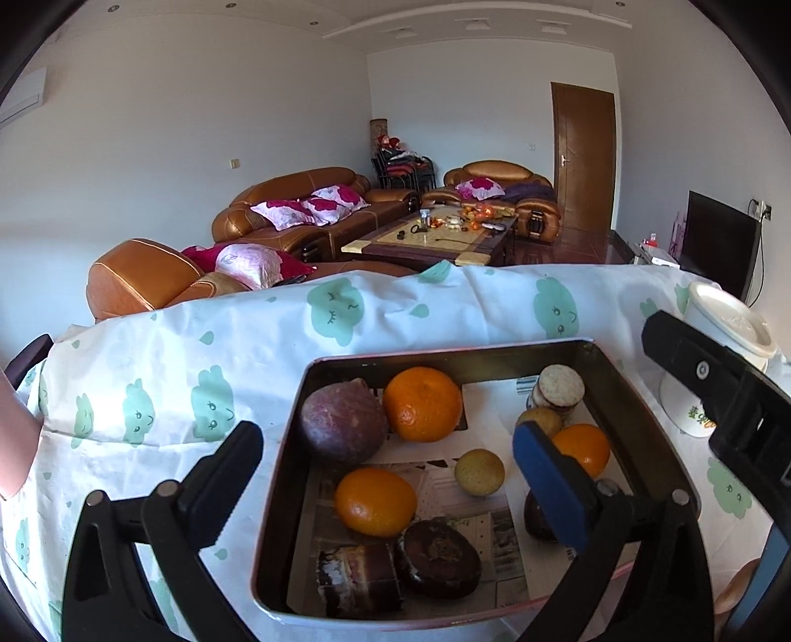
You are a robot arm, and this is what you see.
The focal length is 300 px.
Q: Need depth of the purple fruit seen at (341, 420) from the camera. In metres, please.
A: 0.145 m
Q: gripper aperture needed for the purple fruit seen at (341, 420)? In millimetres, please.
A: 43 mm
